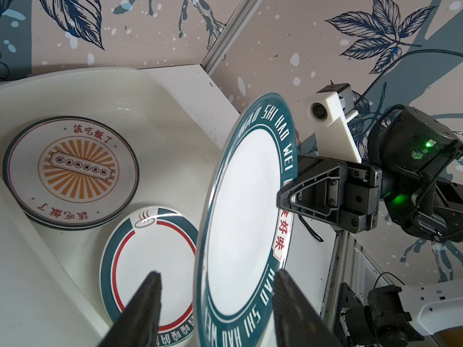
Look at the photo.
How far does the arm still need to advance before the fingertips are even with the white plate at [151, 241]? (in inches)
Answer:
Roughly 8.3 inches.
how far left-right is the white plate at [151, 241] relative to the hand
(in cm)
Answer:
About 10.3 centimeters left.
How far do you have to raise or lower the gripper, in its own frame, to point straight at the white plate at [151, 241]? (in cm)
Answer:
Move the gripper 21.0 centimeters down.
